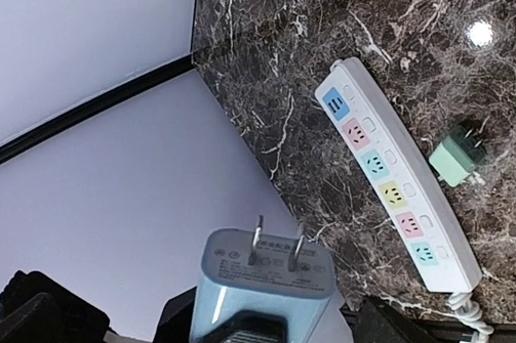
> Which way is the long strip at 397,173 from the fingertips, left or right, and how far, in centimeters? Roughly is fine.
My estimate is 20 centimeters right.
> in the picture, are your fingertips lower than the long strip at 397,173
Yep.
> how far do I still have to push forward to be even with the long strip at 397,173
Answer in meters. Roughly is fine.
0.23 meters from the fingertips.
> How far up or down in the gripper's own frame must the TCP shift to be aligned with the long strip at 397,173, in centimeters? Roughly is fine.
It's 9 centimeters down in the gripper's frame.
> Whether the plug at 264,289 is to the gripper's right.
yep
